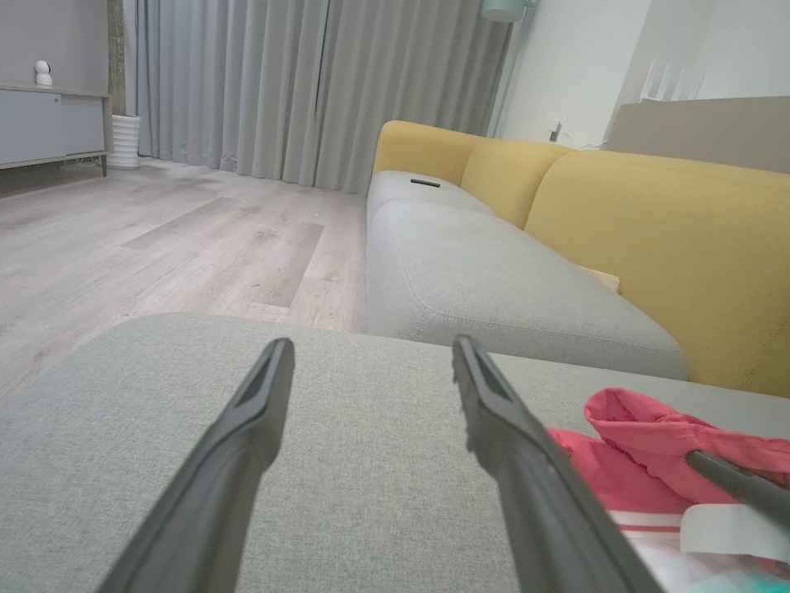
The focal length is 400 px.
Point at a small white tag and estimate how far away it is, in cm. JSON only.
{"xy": [722, 528], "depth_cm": 20.0}
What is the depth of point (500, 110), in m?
3.265
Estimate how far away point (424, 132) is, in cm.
277.6
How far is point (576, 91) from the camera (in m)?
2.057
